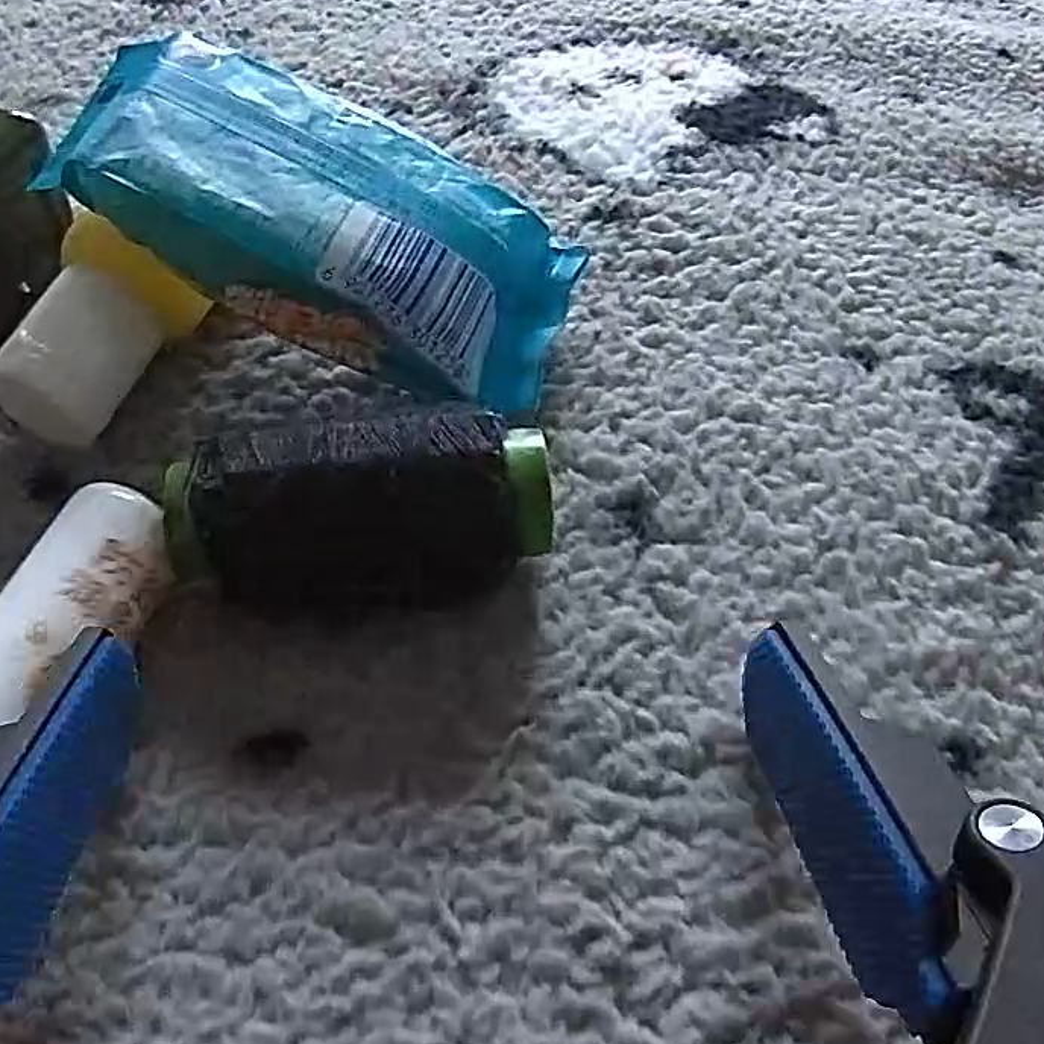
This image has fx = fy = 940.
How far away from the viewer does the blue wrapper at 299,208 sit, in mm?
148 millimetres
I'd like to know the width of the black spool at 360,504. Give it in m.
0.028 metres
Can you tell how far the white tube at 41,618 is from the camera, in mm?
116 millimetres
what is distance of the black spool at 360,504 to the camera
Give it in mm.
124 millimetres
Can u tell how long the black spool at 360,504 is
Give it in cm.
5.3 centimetres
